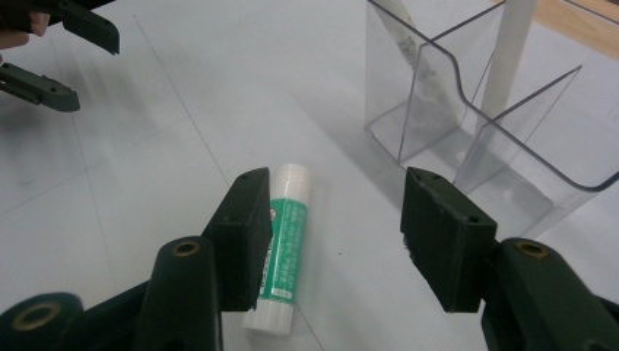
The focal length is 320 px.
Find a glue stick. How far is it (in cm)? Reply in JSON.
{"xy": [269, 319], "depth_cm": 15.5}
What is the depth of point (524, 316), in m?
0.054
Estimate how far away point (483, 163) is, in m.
0.139
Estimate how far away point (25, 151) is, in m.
0.273
